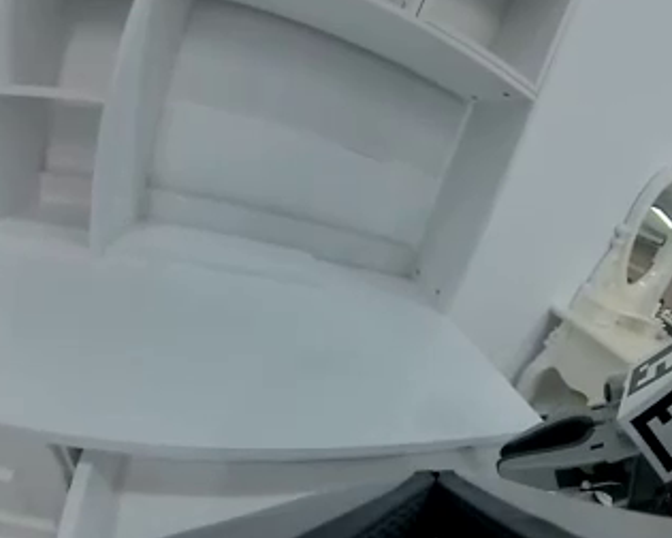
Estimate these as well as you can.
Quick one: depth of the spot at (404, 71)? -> 719 mm.
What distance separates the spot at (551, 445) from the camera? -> 224 mm.
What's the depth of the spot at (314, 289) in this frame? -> 645 mm.
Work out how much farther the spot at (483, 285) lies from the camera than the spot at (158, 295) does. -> 515 mm.
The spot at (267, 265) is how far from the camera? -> 686 mm.
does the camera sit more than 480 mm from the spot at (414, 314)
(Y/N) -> Y.
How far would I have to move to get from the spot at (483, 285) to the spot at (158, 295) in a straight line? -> 906 mm.
